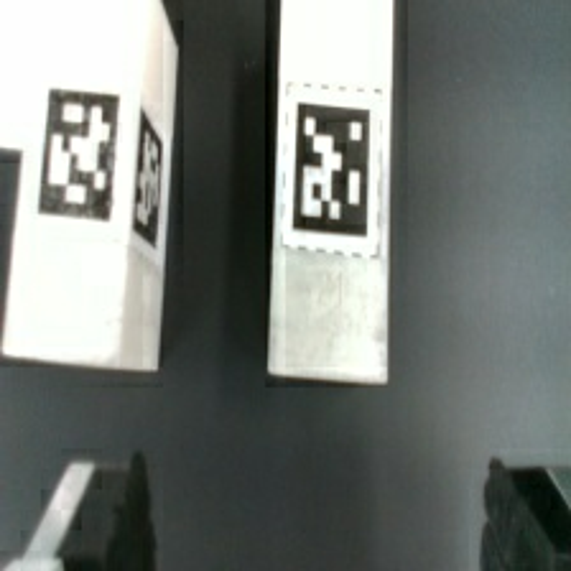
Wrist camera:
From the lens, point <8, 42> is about one hundred forty millimetres away.
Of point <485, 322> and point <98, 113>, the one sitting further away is point <485, 322>.
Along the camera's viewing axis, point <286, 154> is one hundred six millimetres out.
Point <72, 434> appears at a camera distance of one hundred thirty millimetres.
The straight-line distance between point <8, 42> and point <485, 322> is one hundred seventy-two millimetres.
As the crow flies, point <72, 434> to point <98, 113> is sixty millimetres.
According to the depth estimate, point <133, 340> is one hundred eleven millimetres from the camera.
